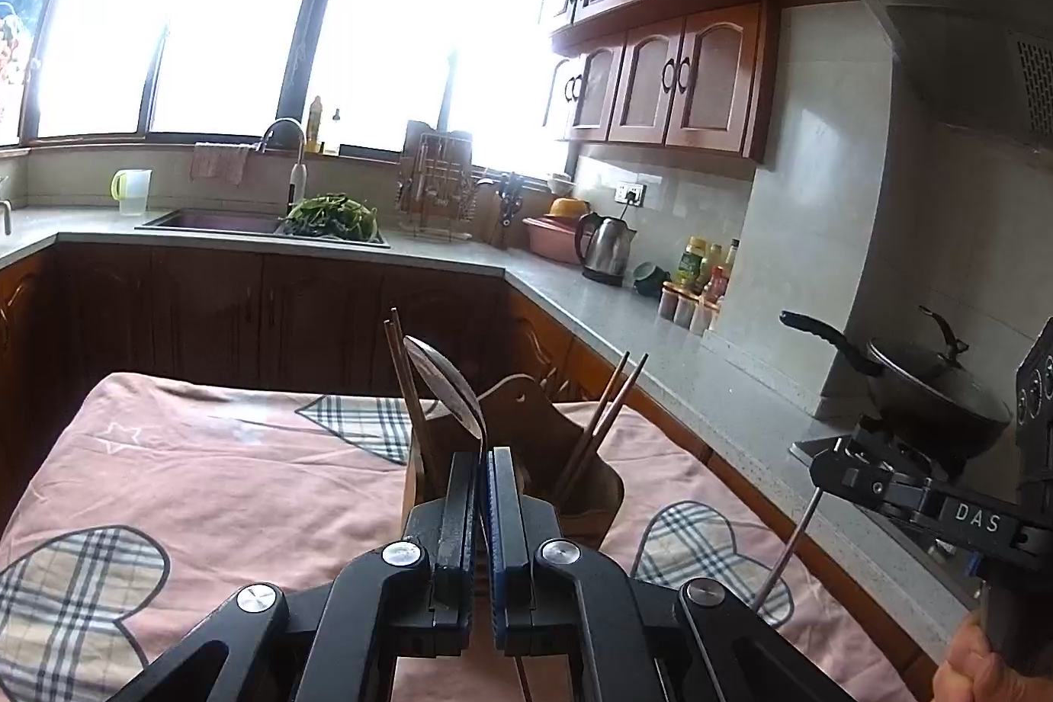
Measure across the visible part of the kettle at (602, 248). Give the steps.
Actual size ≈ 19.2 cm
Opposite edges: (574, 240), (628, 255)
Apparent size = √((628 − 574)² + (255 − 240)²) = 56 px
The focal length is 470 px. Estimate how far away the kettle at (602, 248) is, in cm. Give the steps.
Distance from the camera = focal length × actual size ÷ apparent size = 470 × 19.2 ÷ 56 = 161.1 cm
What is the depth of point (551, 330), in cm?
113.7
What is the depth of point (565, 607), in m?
0.069
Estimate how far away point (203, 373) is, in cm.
126.5
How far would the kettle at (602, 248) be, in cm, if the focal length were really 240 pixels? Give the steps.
Distance from the camera = focal length × actual size ÷ apparent size = 240 × 19.2 ÷ 56 = 82.3 cm
